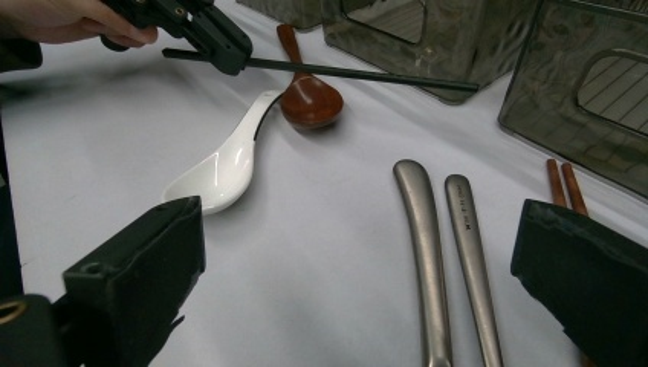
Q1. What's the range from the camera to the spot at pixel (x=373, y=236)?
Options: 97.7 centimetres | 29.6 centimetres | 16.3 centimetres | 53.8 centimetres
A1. 16.3 centimetres

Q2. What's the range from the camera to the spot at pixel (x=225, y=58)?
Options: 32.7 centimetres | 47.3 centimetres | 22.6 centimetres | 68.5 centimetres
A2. 22.6 centimetres

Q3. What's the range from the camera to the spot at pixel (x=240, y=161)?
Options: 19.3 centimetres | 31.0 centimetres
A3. 19.3 centimetres

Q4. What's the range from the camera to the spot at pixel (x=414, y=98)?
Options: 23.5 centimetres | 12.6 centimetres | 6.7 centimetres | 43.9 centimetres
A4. 23.5 centimetres

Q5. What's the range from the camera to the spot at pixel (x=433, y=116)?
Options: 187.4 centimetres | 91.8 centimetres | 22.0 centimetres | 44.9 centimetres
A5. 22.0 centimetres

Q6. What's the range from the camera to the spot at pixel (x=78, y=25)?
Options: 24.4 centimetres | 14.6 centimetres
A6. 24.4 centimetres

